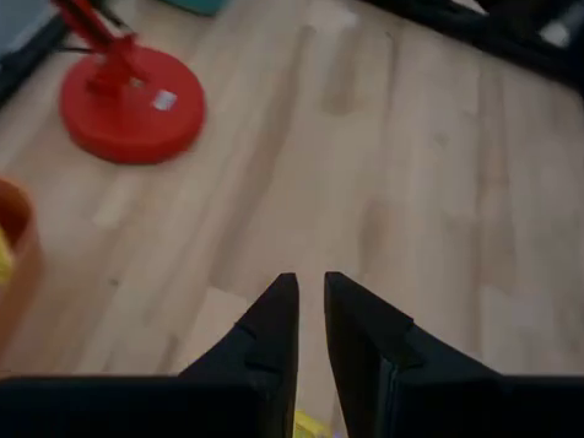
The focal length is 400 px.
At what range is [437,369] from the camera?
0.059 metres

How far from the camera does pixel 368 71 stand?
562mm

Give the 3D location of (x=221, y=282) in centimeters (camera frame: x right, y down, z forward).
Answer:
(-6.4, 5.7, 35.5)

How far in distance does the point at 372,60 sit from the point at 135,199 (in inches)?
15.51

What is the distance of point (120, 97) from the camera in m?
0.385

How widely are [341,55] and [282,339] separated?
21.94 inches

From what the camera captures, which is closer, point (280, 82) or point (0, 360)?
point (0, 360)

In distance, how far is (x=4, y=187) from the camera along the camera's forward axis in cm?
26.2

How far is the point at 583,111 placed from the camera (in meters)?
0.672

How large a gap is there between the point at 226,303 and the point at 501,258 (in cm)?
32.1

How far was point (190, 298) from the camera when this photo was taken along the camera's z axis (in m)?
0.340

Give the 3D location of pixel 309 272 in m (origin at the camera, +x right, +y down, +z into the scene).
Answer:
(0.017, 0.052, 0.386)

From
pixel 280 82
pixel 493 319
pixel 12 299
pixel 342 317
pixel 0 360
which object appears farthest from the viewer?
pixel 280 82

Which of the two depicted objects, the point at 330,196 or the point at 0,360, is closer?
the point at 0,360

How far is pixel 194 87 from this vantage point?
421mm

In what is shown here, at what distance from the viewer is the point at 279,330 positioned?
0.071m

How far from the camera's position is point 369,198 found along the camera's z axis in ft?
1.483

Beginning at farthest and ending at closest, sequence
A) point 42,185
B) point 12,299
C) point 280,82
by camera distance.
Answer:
point 280,82
point 42,185
point 12,299

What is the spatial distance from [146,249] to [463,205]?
366 mm

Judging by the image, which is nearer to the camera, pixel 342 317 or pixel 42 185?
pixel 342 317

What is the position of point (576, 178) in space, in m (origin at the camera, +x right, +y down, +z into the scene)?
(0.399, -0.057, 0.579)

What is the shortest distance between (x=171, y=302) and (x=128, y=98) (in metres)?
0.208

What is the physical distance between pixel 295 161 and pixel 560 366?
348 millimetres
